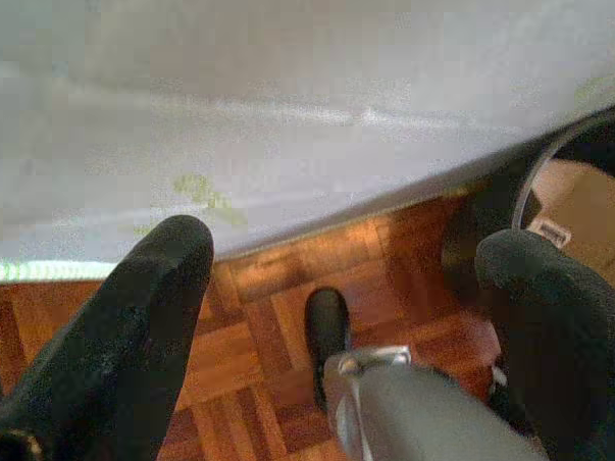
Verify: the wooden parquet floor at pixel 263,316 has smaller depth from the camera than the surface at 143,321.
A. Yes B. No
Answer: B
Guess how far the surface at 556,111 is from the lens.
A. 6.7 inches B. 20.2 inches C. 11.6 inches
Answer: C
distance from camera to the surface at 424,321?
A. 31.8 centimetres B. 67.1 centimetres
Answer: B
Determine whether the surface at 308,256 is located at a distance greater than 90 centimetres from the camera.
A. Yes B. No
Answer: B
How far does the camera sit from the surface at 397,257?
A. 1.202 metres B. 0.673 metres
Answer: B
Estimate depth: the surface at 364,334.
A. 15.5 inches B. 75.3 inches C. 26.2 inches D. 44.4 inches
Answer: C
